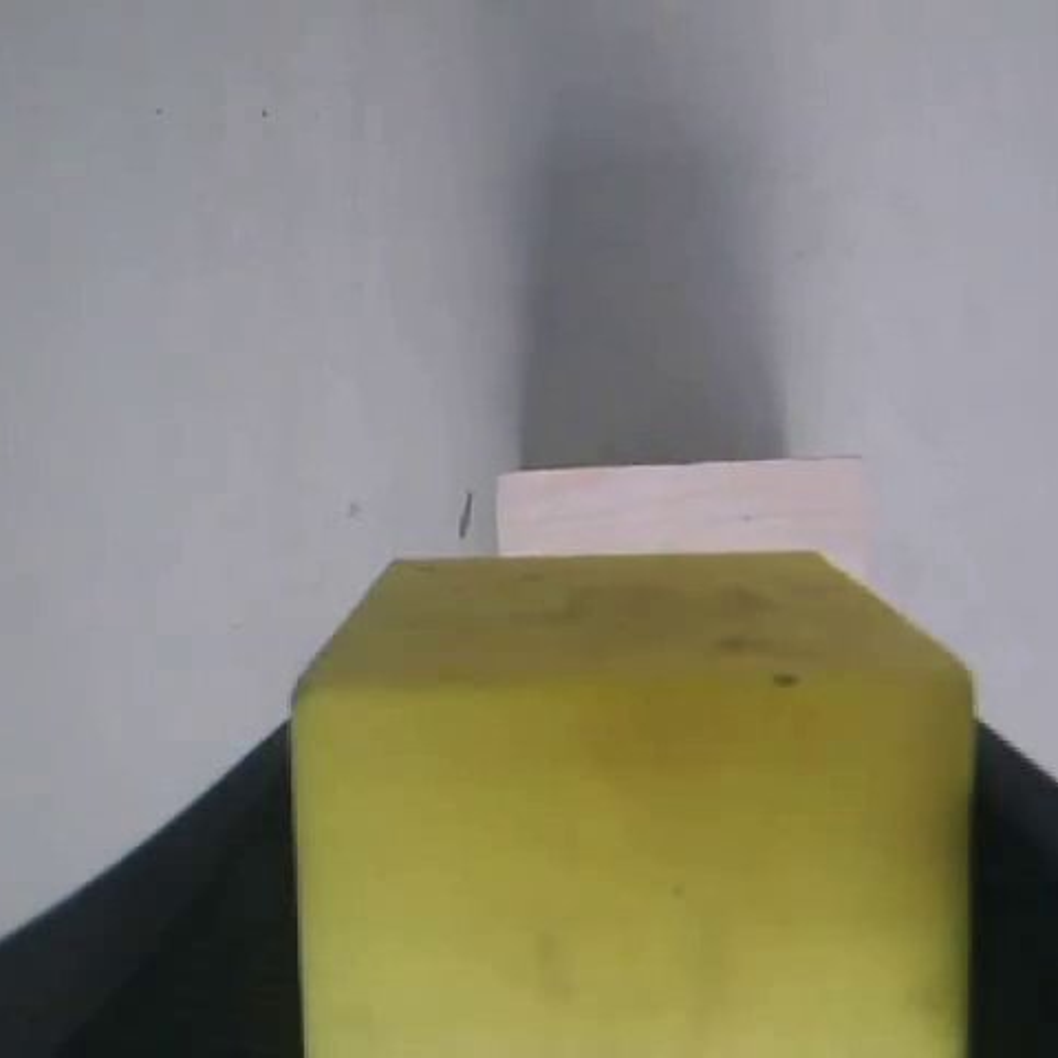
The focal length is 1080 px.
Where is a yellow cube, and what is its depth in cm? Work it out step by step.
Location: (631, 805)
Edge pixels: (296, 806), (968, 806)
Apparent size = 968 - 296 = 672 px
Actual size ≈ 5.5 cm
Depth = focal length * actual size / apparent size = 1080 * 5.5 / 672 = 8.8 cm
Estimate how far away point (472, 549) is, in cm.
31.2
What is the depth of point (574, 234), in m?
0.318
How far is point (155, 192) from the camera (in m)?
0.316
